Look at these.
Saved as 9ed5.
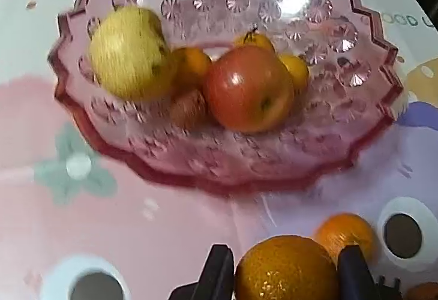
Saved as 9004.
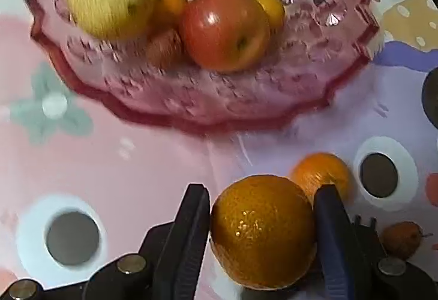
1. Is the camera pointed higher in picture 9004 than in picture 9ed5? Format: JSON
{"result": "no"}
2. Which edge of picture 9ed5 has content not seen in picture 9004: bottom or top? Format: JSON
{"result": "top"}
